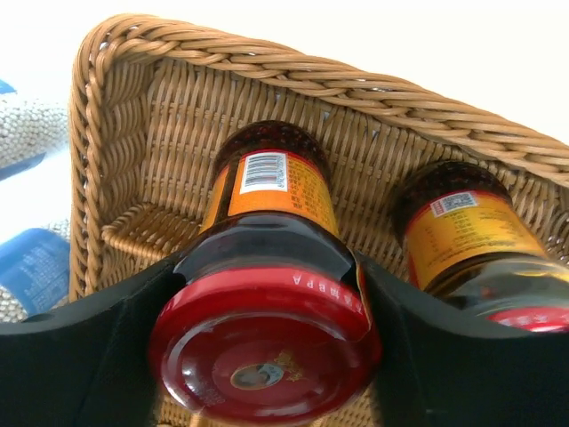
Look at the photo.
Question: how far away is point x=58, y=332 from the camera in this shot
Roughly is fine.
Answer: 7 cm

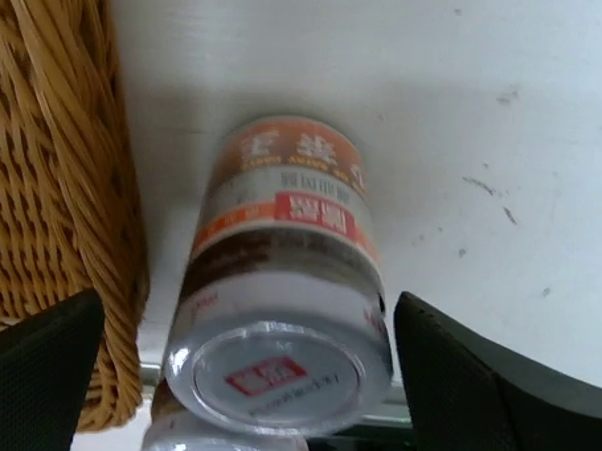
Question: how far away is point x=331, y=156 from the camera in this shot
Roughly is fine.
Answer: 17 cm

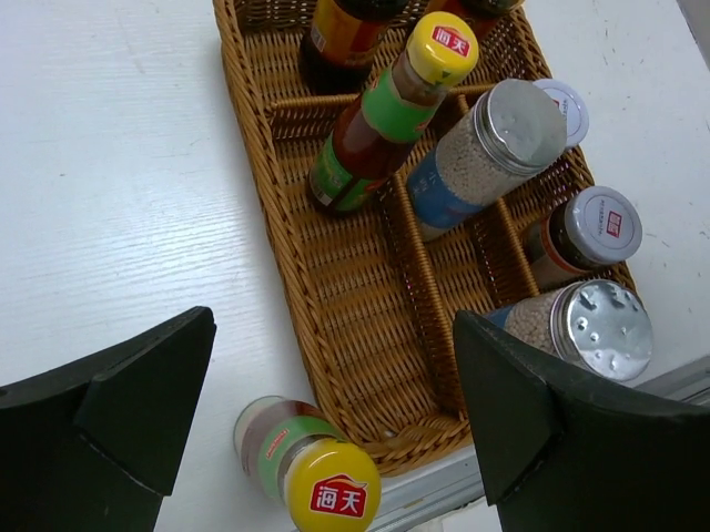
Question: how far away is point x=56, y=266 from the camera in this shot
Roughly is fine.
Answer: 31 cm

